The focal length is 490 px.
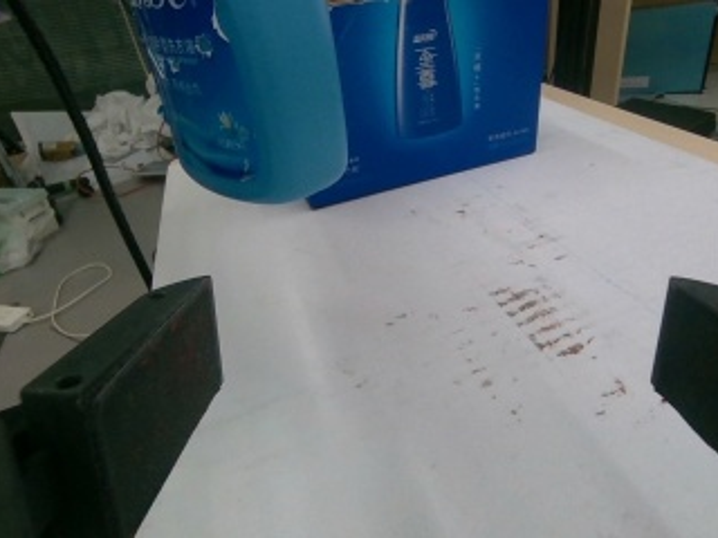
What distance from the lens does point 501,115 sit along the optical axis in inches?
18.35

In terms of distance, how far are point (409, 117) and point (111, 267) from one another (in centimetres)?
169.9

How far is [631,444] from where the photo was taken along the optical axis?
8.45 inches

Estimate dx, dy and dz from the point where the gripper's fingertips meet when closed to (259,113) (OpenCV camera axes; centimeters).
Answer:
(-4.3, -4.8, 2.1)

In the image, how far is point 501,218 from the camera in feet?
1.310

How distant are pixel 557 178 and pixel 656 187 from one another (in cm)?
8.4

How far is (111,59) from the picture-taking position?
128.03 inches

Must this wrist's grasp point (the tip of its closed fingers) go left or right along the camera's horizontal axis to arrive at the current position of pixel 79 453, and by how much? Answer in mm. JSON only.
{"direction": "left", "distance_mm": 48}

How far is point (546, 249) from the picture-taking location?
353 millimetres

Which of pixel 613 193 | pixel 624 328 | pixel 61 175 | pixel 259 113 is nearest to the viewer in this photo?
pixel 259 113

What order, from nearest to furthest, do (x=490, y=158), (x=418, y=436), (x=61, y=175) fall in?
(x=418, y=436) < (x=490, y=158) < (x=61, y=175)

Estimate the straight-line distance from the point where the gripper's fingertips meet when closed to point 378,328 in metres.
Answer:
0.200

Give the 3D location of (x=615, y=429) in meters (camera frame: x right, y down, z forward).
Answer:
(0.122, 0.076, 0.222)

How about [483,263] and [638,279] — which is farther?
[483,263]

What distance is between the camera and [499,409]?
24.2cm

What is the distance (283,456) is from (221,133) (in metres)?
0.166

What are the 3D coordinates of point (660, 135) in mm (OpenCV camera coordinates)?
(336, -149, 519)

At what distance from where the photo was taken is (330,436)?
0.808 feet

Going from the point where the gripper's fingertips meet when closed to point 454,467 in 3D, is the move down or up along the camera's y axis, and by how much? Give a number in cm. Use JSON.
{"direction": "down", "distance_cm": 8.5}

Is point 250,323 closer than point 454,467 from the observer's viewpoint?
No

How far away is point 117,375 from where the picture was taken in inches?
2.50

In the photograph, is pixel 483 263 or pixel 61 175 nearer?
pixel 483 263

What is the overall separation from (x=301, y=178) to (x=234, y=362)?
191mm

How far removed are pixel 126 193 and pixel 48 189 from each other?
36.0 cm

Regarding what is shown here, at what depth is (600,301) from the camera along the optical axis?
29.8 cm

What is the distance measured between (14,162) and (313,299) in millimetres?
2972

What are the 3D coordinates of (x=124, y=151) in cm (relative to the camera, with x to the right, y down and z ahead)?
(-127.5, -64.4, 273.7)
